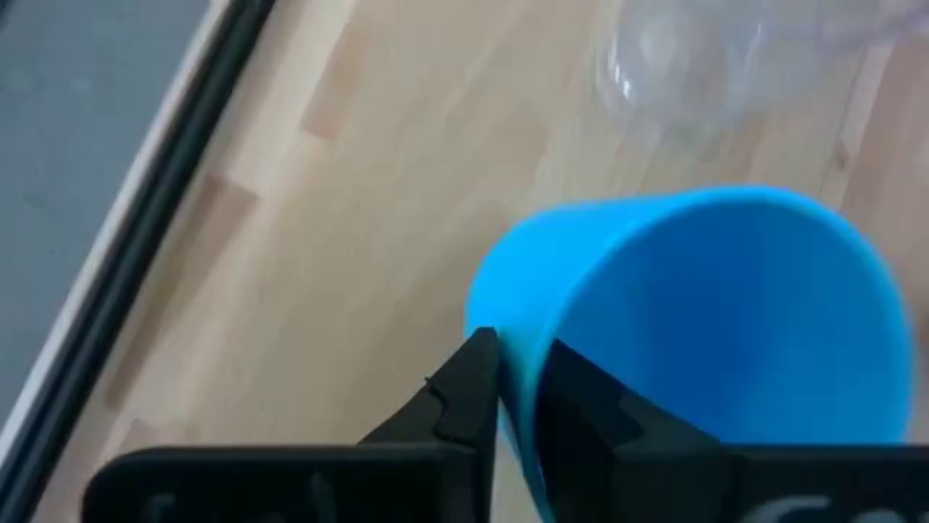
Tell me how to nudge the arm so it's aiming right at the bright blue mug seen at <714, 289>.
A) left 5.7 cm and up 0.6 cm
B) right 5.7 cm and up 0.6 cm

B

